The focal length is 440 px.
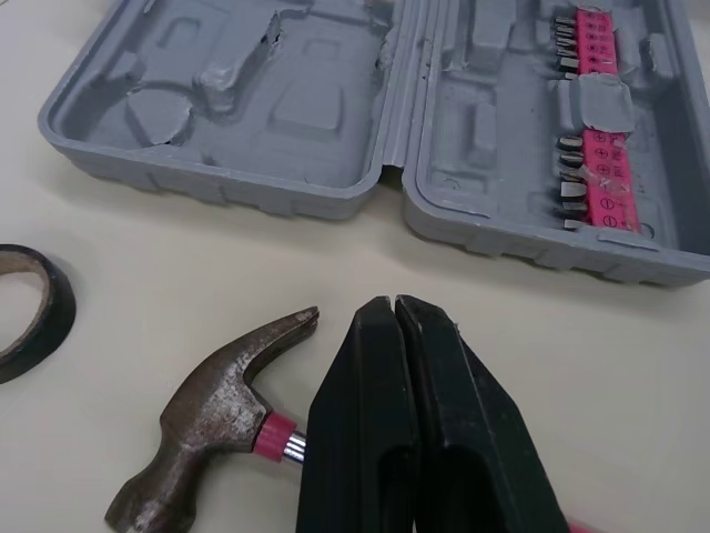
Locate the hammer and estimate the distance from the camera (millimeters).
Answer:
(211, 416), 111 millimeters

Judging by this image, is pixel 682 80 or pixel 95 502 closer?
pixel 95 502

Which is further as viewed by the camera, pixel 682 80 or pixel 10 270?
pixel 682 80

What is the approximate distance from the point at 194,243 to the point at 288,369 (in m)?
0.06

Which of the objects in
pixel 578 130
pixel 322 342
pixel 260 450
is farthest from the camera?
pixel 578 130

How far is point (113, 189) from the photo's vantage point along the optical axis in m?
0.15

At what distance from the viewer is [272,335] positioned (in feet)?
0.40

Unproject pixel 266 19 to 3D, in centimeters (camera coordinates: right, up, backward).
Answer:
(-4.1, 11.3, -19.3)

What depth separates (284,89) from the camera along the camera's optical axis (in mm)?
180

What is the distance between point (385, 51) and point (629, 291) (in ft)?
0.44

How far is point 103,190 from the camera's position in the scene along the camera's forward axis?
0.15 metres

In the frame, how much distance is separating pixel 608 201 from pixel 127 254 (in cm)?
16.8

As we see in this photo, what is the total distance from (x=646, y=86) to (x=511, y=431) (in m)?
0.20

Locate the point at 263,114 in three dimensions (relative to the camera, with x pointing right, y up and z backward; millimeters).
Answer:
(-38, 62, -172)

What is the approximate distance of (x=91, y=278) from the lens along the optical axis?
0.456ft

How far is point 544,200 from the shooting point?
0.16 meters

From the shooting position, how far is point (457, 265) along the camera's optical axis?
0.15 meters

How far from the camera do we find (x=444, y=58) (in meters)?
0.18

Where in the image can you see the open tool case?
(277, 188)
